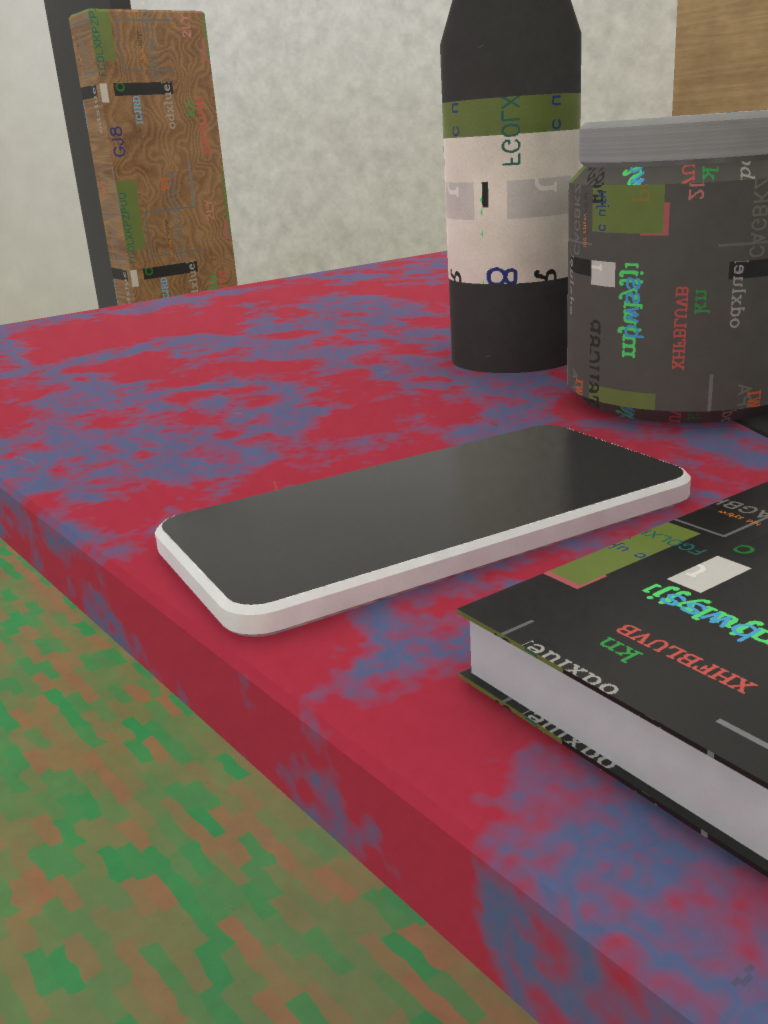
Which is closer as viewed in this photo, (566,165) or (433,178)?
(566,165)

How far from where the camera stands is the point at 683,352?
1.045ft

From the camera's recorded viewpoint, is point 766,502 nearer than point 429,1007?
Yes

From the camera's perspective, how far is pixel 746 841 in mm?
138

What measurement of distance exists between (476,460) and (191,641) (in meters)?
0.112

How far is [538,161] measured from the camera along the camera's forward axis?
0.389 meters

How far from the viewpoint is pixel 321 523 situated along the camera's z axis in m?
0.251

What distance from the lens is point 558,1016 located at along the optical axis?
0.141 metres

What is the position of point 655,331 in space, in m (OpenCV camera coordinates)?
(0.093, -0.062, 0.320)

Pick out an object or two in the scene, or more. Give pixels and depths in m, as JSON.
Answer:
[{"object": "jar", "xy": [670, 267], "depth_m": 0.310}]

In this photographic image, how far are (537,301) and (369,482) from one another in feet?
0.568

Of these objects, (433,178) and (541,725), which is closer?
(541,725)

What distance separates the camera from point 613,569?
0.194 m

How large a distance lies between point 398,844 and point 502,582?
8.0 cm

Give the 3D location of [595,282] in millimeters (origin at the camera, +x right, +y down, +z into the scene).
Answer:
(75, -82, 331)

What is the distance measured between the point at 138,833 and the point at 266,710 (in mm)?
1070

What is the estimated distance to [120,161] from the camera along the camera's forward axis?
152.0 centimetres

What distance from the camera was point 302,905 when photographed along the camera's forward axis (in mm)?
1037
